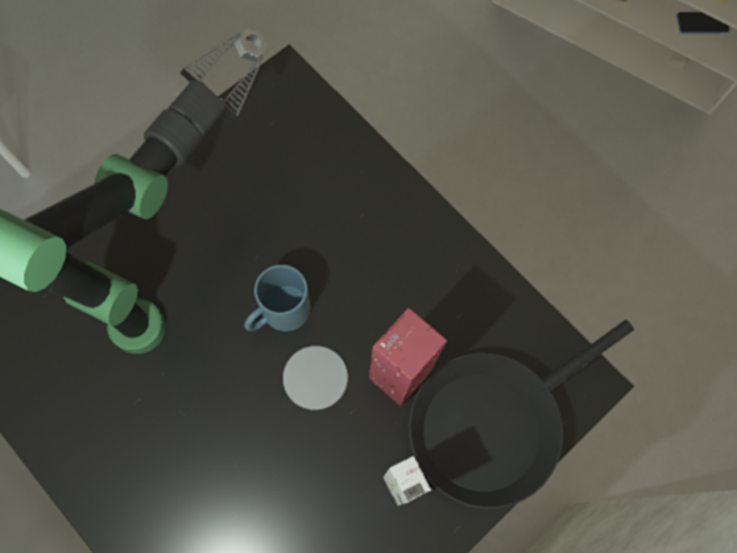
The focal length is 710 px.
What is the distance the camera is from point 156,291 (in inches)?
47.05

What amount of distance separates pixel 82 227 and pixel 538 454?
74.4 centimetres

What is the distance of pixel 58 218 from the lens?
814mm

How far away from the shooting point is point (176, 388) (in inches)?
44.93

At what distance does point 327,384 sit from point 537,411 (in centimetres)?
34.1

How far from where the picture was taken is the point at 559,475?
199.4 cm

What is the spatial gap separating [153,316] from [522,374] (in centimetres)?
60.0

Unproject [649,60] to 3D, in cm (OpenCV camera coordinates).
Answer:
(95.4, -73.3, 245.0)

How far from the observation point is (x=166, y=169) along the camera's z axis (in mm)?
1001

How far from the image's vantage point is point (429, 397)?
113.1 cm

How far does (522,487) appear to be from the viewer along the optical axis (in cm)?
107.9

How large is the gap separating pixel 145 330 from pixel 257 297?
19.6 centimetres

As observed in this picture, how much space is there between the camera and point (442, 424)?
1128 millimetres

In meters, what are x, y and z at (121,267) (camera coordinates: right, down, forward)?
(-0.416, -0.015, 1.207)

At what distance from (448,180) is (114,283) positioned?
148.6cm

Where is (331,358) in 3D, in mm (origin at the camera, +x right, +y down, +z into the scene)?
(-60, 134, 1160)

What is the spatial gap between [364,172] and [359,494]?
21.88 inches

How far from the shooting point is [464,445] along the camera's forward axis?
3.668 ft
